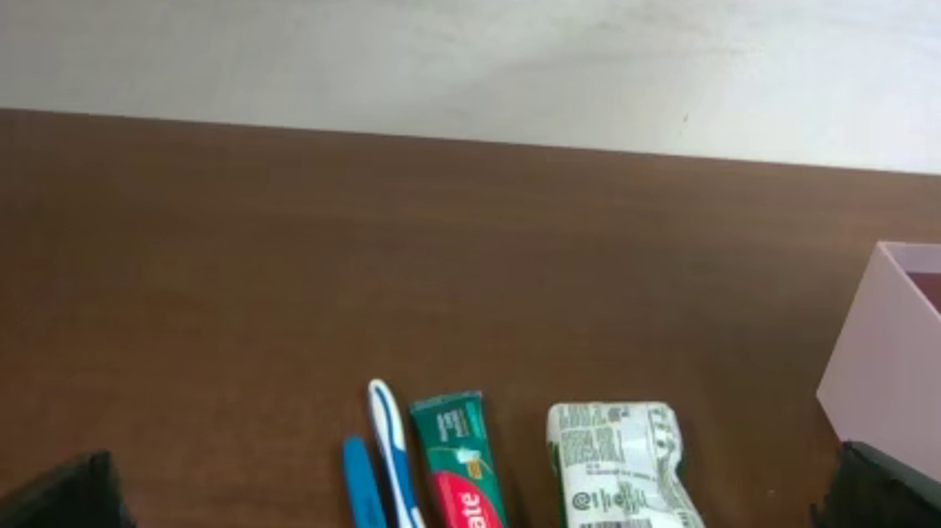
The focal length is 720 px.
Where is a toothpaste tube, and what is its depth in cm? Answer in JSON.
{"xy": [447, 415], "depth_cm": 32.8}
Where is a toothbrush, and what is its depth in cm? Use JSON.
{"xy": [387, 424], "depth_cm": 32.2}
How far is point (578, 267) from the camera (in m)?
0.463
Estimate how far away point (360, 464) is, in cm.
30.1
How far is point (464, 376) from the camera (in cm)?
36.8
